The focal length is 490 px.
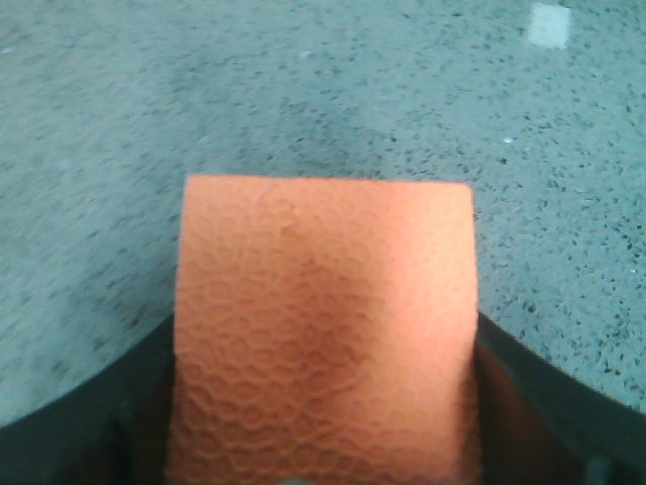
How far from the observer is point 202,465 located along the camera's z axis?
0.090 metres

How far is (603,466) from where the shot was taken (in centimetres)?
6.2

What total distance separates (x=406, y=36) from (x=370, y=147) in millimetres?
52

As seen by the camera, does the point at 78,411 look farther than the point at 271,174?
No

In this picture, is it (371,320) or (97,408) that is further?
(371,320)

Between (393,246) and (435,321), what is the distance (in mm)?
17

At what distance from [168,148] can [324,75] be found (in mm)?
70

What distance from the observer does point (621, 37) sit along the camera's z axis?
20.1 cm

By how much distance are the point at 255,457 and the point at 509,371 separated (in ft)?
0.155

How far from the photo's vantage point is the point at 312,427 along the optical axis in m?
0.092

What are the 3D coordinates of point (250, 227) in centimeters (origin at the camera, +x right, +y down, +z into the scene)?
(-1.5, 0.2, 9.9)

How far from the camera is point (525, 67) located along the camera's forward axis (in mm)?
200

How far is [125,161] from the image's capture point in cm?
19.7

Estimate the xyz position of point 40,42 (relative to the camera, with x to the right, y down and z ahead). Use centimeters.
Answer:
(-12.2, -7.6, 21.6)

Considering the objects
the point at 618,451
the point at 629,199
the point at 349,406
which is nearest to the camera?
the point at 618,451

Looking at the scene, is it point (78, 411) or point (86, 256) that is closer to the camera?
point (78, 411)

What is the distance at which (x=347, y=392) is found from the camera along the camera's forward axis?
9.4 centimetres

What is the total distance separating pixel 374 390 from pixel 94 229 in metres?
0.138

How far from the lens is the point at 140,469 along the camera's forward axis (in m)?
0.079

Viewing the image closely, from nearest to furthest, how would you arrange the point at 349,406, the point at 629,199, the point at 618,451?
the point at 618,451, the point at 349,406, the point at 629,199

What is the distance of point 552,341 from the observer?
16.8 cm

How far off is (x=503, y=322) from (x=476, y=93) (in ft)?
0.293

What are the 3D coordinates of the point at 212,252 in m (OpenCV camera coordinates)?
(-0.022, 0.006, 0.098)
